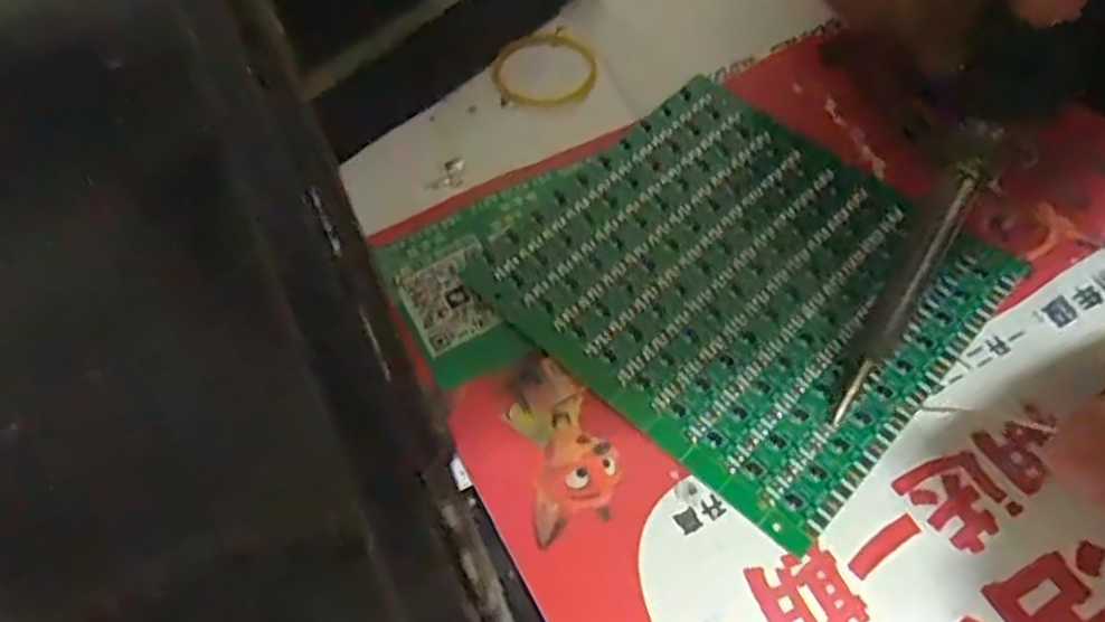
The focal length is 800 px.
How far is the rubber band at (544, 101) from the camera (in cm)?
24.0
